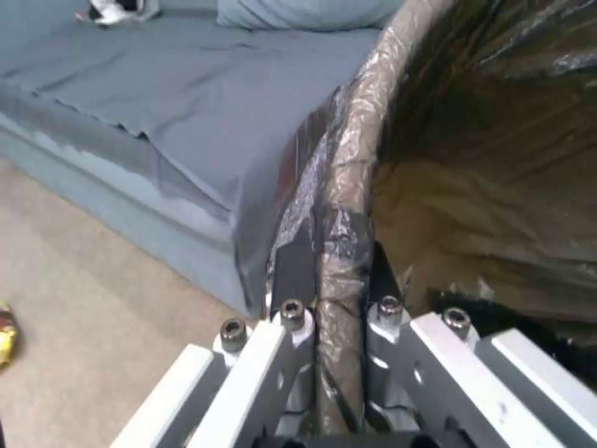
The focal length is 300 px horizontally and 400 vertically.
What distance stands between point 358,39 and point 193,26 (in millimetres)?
581

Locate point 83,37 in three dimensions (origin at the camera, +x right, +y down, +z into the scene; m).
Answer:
(-0.742, -0.498, 1.039)

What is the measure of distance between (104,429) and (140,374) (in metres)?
0.089

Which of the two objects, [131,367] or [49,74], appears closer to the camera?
[131,367]

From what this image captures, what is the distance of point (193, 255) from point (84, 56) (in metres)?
0.626

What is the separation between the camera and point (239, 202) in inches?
17.73

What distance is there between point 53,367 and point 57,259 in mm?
280

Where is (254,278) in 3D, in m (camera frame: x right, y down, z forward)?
(-0.074, 0.063, 0.521)

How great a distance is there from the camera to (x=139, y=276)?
2.469 ft

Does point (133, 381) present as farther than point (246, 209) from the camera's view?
Yes

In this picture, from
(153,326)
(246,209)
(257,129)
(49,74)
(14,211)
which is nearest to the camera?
(246,209)

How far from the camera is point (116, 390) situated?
56.5cm

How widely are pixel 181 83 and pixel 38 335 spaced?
0.515 metres

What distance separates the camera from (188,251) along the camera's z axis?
66.9cm

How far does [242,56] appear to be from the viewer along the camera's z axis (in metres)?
0.804

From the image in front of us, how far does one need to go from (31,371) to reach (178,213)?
381 millimetres

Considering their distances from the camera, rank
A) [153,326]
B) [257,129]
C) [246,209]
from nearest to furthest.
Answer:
[246,209]
[257,129]
[153,326]

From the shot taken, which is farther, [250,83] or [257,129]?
[250,83]

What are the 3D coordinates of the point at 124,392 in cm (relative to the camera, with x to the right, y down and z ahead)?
(-32.3, 22.8, 56.3)

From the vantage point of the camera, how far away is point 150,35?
1004 mm

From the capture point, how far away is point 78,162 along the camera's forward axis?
2.411 ft

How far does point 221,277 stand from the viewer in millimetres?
646

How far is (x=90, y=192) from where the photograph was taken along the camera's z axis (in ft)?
2.712
